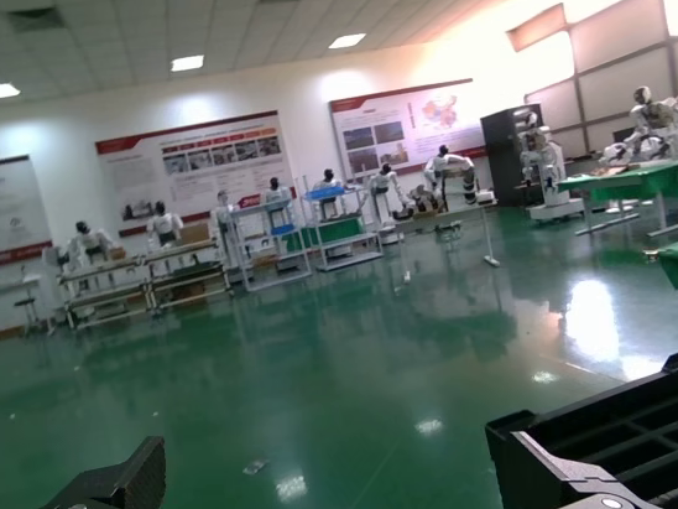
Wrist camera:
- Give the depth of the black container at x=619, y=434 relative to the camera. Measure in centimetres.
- 57.0 cm
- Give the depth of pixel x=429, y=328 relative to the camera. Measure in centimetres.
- 367.6 cm
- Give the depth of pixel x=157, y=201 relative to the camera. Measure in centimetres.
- 752.3 cm
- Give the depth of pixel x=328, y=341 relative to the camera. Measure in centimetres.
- 388.2 cm
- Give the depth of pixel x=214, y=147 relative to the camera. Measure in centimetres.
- 767.5 cm
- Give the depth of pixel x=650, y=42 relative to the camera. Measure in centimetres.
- 711.6 cm
